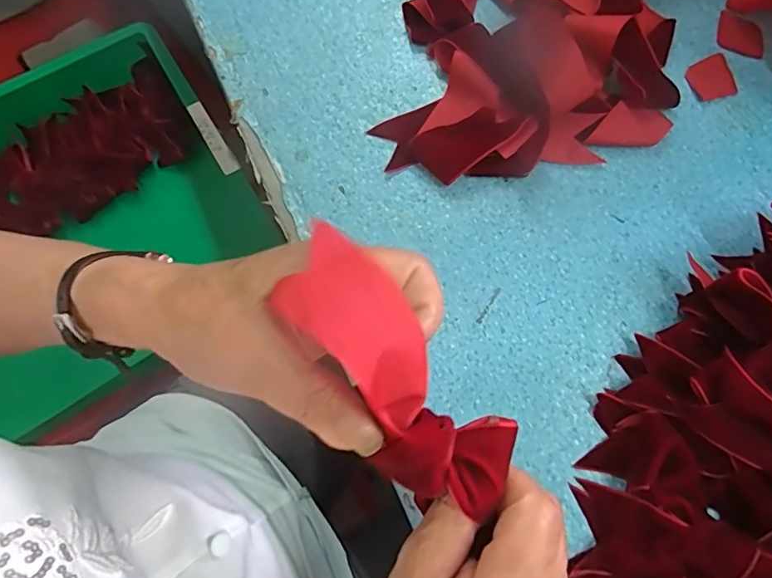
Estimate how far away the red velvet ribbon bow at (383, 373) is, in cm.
19.0
